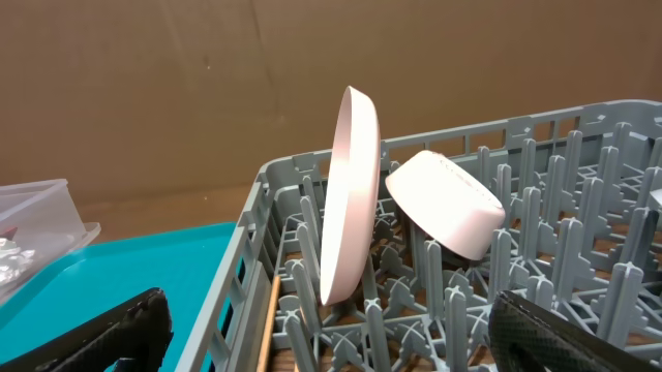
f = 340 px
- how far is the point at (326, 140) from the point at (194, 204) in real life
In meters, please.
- 0.271 m
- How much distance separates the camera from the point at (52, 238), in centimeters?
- 51.9 cm
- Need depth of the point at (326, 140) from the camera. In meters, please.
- 0.610 m
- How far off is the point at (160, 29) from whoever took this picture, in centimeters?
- 54.6 cm
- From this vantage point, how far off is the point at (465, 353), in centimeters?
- 22.9 cm
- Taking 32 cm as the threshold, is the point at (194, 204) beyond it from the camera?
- Yes
